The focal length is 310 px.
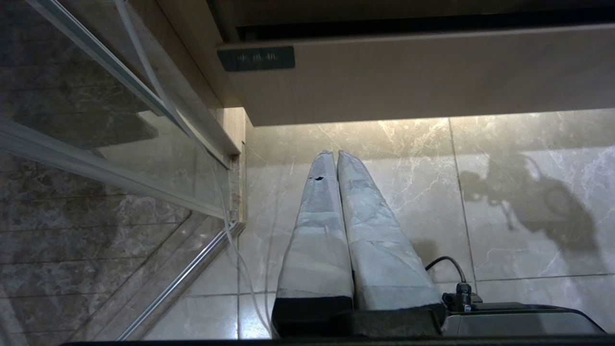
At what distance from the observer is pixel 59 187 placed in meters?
0.82

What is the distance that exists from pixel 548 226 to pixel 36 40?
1.03 metres

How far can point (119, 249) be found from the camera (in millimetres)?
777

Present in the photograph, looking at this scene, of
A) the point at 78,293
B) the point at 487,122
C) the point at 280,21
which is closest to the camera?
the point at 280,21

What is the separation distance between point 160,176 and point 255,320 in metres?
0.48

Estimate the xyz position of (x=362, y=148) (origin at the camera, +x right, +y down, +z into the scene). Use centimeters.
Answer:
(14.9, -8.6, 86.3)

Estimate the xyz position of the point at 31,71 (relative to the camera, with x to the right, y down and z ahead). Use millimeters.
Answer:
(-210, -82, 237)

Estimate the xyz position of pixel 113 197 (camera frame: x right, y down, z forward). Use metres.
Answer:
(-0.484, 0.044, 0.775)

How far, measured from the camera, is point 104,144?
313 mm

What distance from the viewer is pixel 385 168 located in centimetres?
85.0

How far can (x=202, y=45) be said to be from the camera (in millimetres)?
457

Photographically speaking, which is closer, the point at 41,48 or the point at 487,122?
the point at 41,48

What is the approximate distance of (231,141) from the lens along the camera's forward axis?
72.0 cm

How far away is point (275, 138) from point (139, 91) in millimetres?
527

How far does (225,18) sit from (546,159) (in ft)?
2.90

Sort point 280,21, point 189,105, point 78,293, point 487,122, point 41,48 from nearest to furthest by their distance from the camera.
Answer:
point 41,48
point 280,21
point 189,105
point 78,293
point 487,122

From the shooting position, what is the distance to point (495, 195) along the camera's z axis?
82.9 centimetres

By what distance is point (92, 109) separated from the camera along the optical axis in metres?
0.30

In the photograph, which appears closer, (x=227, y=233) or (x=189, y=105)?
(x=189, y=105)

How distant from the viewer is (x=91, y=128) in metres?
0.29

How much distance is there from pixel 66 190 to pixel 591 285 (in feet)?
4.44

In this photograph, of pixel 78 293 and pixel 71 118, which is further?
pixel 78 293

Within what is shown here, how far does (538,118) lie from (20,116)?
1.08 m
